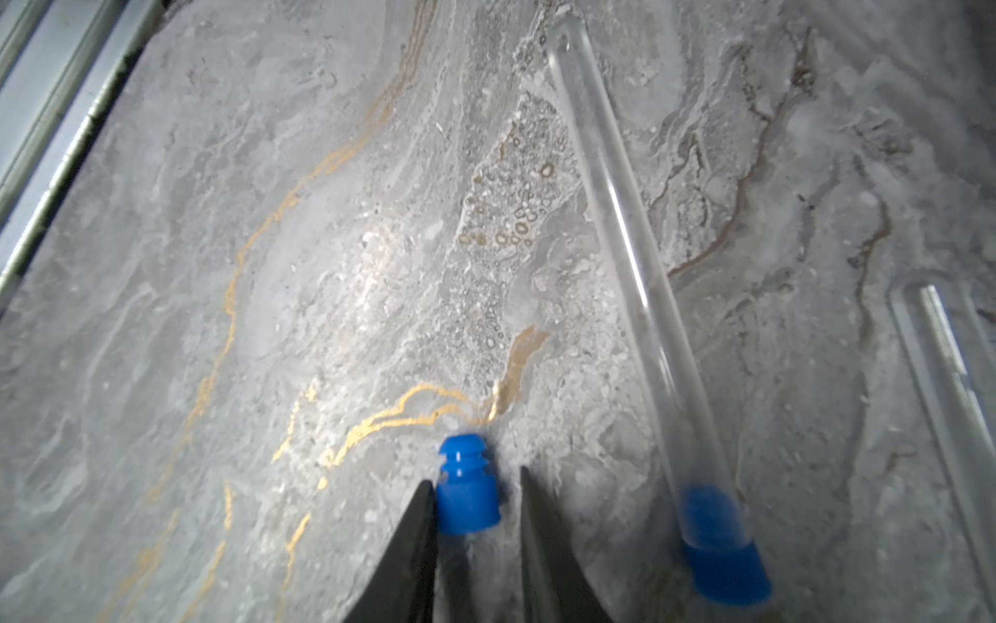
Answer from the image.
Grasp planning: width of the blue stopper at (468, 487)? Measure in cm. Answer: 1.6
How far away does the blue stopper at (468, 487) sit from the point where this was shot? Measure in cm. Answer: 8.8
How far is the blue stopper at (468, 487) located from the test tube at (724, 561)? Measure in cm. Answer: 6.3
